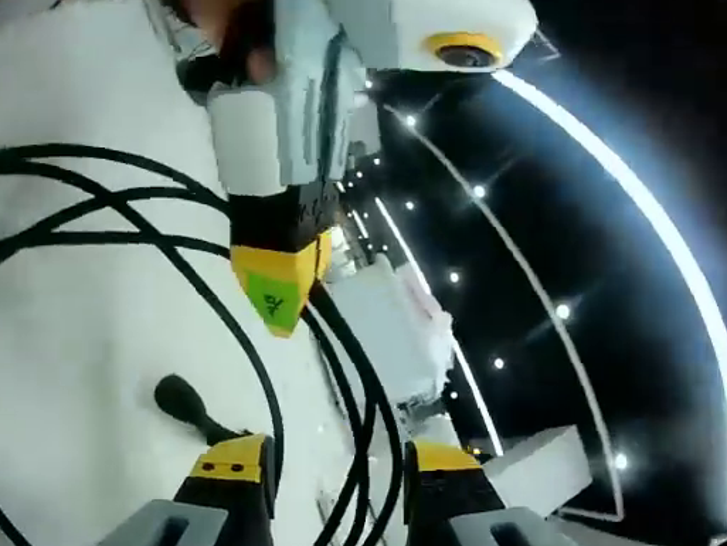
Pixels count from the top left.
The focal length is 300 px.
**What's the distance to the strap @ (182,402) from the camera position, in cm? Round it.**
11 cm

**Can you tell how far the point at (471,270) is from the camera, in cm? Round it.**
432 cm

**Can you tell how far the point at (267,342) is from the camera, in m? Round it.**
0.36 m

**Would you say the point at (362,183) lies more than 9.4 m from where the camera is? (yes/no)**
no

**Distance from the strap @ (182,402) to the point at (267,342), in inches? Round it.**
10 in

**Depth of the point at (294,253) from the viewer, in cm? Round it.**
9 cm

